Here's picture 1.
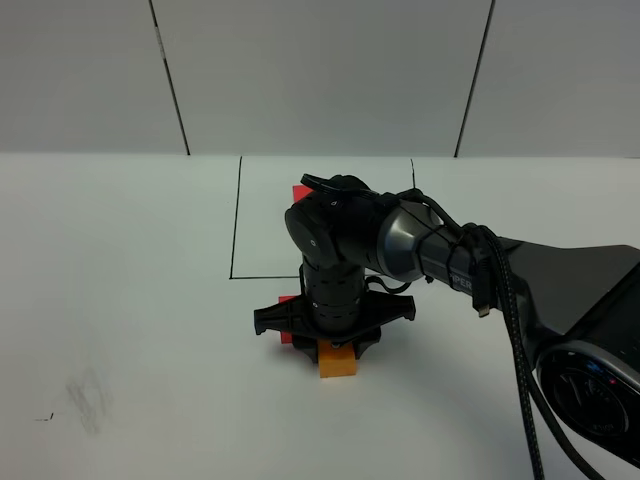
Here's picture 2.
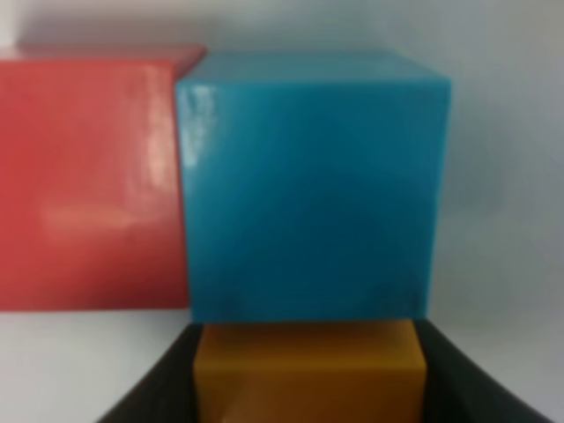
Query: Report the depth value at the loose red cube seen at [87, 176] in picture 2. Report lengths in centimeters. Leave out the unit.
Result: 8.5
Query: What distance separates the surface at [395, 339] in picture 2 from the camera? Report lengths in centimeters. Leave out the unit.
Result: 10.5
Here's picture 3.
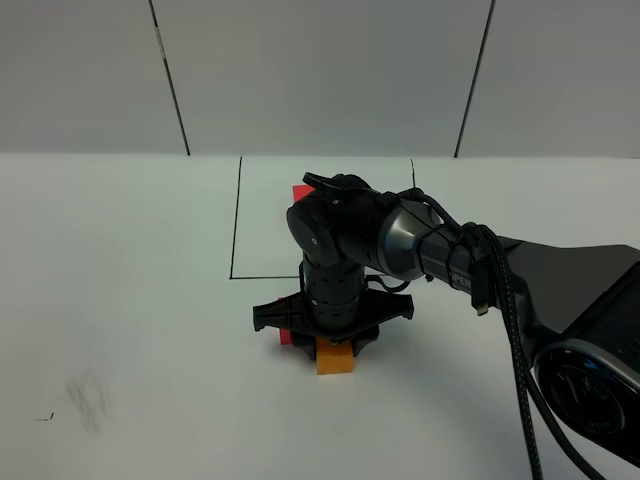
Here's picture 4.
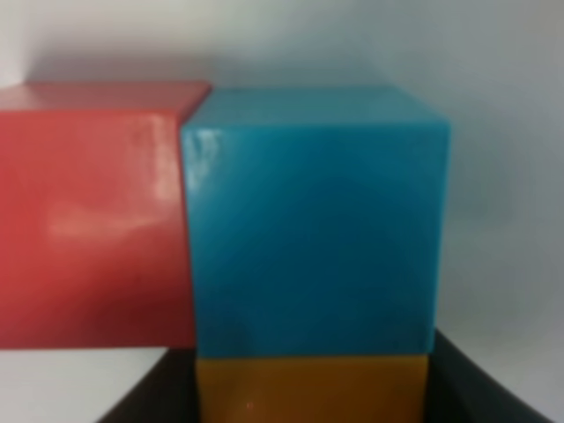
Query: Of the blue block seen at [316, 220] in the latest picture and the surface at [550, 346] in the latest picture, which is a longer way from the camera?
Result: surface at [550, 346] in the latest picture
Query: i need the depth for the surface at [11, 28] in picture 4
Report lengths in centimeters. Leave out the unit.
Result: 11.4
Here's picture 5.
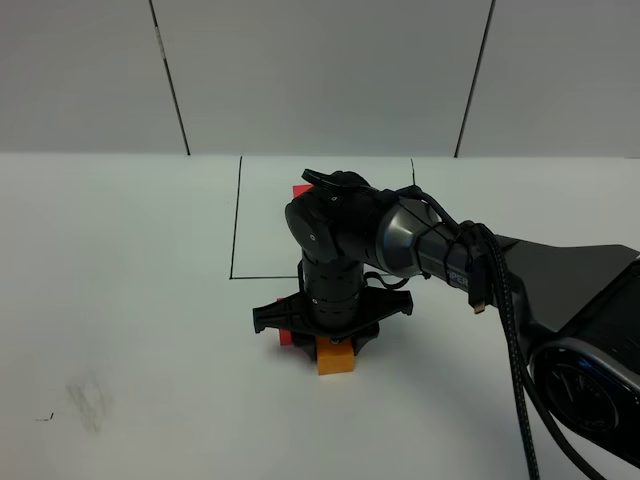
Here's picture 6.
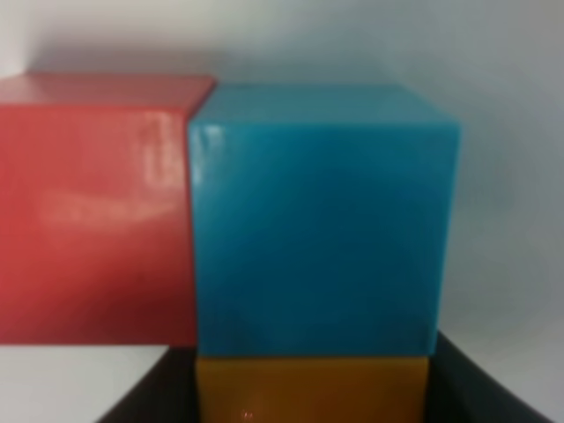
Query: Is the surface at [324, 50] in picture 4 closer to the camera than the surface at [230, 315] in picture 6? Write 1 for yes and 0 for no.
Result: 0
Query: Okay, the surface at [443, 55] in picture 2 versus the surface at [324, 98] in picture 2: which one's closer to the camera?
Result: surface at [324, 98] in picture 2
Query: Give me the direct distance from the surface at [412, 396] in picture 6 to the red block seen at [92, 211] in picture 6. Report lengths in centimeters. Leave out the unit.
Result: 6.4
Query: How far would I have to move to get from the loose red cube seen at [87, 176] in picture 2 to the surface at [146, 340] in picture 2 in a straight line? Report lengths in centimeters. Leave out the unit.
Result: 6.8
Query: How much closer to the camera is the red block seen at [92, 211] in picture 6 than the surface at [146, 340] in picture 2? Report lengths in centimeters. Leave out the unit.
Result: 5.7
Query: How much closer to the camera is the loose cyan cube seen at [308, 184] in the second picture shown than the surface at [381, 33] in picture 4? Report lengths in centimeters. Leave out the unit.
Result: 3.2
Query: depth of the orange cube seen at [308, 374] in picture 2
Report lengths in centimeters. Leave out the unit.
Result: 9.8
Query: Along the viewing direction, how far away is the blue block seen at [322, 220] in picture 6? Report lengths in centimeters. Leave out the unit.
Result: 8.5
